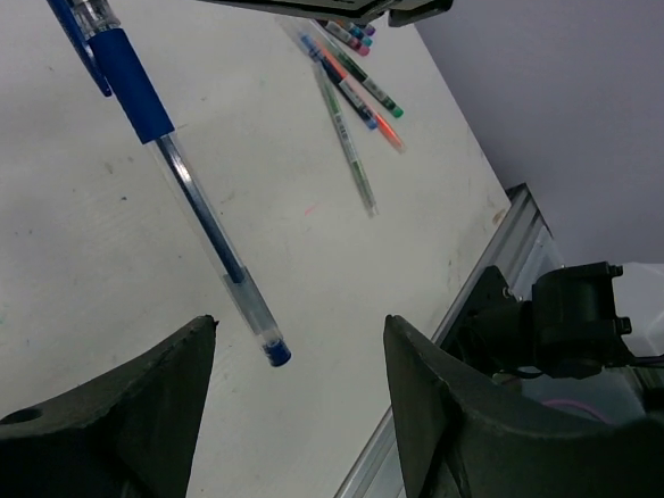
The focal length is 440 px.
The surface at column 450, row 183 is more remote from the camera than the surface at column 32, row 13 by 274 mm.
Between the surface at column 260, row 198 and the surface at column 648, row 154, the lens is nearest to the surface at column 260, row 198.
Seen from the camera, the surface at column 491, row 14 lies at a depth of 565 mm.
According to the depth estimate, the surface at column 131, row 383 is 89 mm from the camera.
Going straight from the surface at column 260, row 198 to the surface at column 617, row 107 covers 480 mm.
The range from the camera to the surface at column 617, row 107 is 547 mm.
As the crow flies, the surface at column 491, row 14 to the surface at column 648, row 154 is 267 mm.
